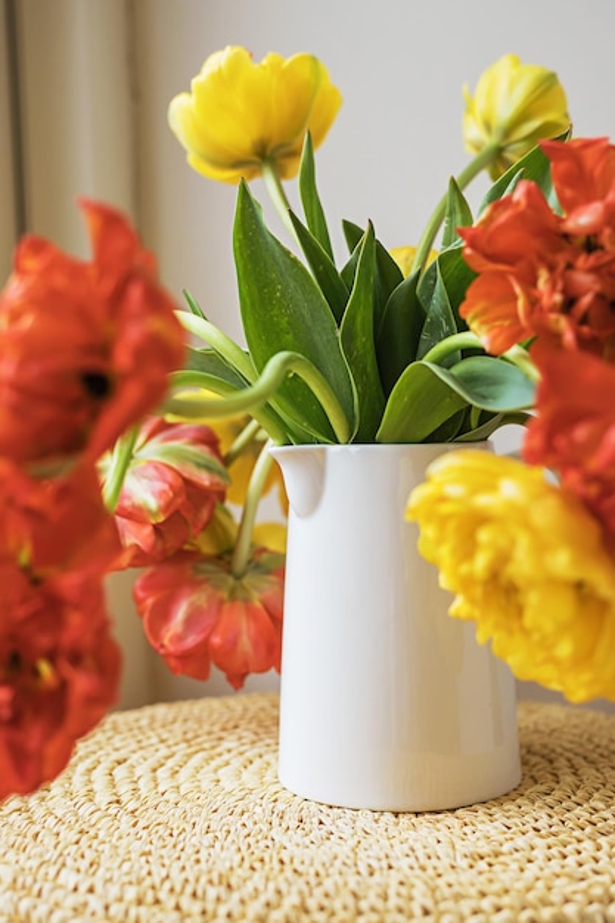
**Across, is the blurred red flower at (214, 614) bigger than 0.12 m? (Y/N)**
N

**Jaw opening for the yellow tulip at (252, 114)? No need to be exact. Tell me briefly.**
Something like 0.09 m.

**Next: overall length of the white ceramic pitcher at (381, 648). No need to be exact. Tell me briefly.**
0.18 m, roughly.

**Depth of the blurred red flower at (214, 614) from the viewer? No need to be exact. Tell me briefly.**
Somewhere near 0.86 m.

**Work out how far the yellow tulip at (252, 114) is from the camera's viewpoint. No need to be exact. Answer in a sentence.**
That's 0.87 m.

